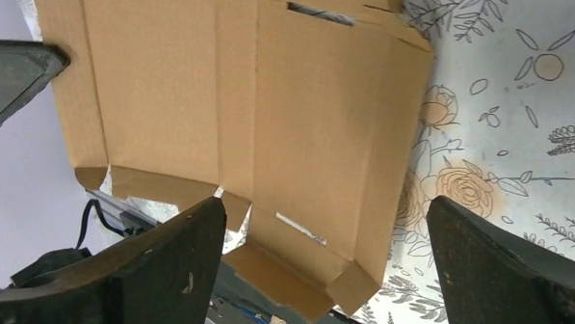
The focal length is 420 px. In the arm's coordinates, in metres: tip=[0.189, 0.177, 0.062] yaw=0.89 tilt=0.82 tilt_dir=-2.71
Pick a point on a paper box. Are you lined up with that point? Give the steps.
Paper box: at (238, 94)
Spot straight below the gripper: (412, 147)
Gap right in the image ≈ -0.114 m
Gap up in the image ≈ -0.005 m (measured parallel to the ground, though from here the point appears above the landing spot)
Image right, in the arm's axes = (cos(yaw), sin(yaw)) = (cos(0.89), sin(0.89)) = (0.629, 0.777)
Image up, in the arm's axes = (-sin(yaw), cos(yaw)) = (-0.777, 0.629)
Move = gap right * image right + gap up * image up = -0.114 * (0.629, 0.777) + (-0.005) * (-0.777, 0.629) = (-0.068, -0.092) m
New position = tip + move = (0.189, 0.177) + (-0.068, -0.092) = (0.121, 0.085) m
Length of the move = sqrt((-0.068)^2 + (-0.092)^2) = 0.114 m
Lined up (within 0.02 m)? 0.114 >= 0.02, so no
